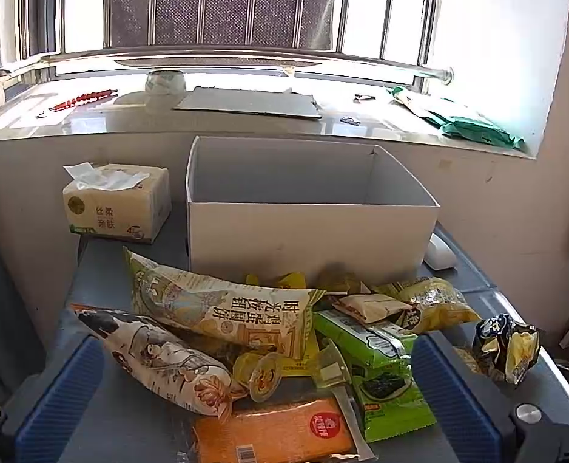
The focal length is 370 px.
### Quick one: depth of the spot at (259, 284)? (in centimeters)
It's about 42.3 cm away.

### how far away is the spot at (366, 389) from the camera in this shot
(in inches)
I'd say 12.3 in.

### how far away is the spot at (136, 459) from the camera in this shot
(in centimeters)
Its depth is about 24.1 cm.

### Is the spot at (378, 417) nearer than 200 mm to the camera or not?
no

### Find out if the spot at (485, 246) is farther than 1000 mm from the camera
no

